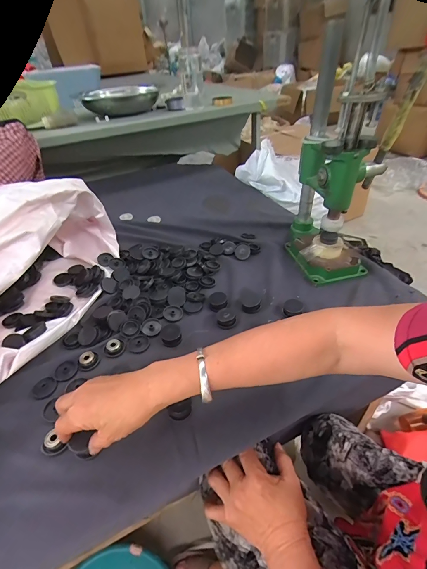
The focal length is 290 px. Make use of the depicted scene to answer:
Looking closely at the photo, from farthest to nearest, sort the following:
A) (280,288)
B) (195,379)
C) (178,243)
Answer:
(178,243), (280,288), (195,379)

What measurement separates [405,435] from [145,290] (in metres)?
0.73

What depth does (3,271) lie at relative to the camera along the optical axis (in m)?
0.39

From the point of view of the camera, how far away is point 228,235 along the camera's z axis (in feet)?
2.28

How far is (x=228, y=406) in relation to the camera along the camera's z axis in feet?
1.28

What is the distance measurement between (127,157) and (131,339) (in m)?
0.80

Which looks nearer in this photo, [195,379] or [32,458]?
[195,379]

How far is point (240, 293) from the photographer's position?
55.4 cm

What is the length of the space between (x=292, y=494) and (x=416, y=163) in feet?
8.59

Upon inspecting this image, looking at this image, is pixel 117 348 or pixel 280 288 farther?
pixel 280 288

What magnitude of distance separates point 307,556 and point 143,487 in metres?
0.19

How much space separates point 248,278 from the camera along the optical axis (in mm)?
579

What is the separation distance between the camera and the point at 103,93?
1.03 metres

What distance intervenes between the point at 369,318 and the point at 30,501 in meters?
0.42

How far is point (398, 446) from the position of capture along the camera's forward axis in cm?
72.4

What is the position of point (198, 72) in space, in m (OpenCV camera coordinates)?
(-0.047, -0.646, 0.895)

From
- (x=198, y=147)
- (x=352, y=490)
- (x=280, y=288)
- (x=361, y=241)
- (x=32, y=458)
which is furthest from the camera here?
(x=361, y=241)

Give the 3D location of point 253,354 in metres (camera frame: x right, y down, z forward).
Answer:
(0.044, 0.077, 0.321)

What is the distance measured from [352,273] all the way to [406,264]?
1.08 m

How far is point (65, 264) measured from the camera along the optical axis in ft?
2.07

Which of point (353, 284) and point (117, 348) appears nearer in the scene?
point (117, 348)

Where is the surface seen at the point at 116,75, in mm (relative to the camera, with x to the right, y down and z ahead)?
(-722, -1553, 2184)

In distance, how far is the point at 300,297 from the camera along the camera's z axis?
0.54m
